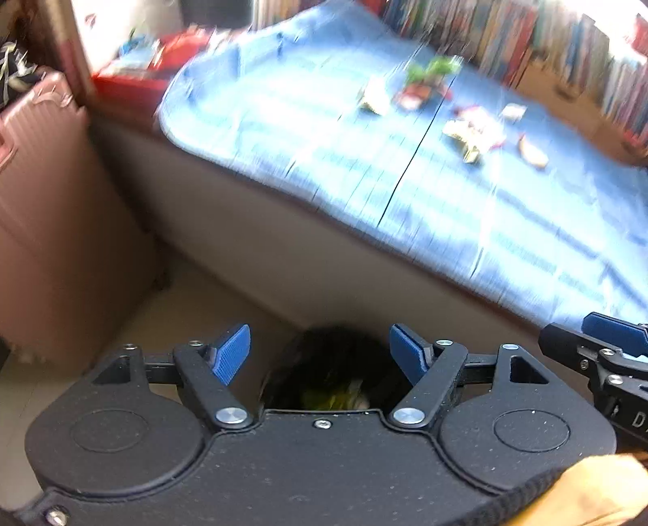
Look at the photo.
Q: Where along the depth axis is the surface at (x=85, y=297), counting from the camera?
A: Relative to the camera, the surface at (x=85, y=297) sits at a depth of 0.595 m.
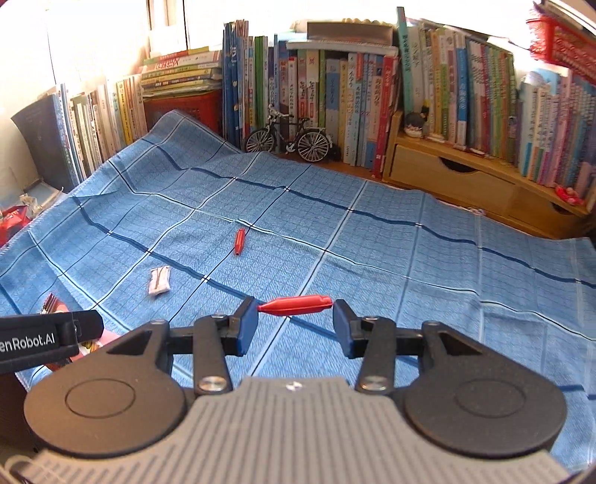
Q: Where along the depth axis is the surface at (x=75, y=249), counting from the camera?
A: Relative to the camera, the surface at (x=75, y=249) sits at a depth of 0.346 m.
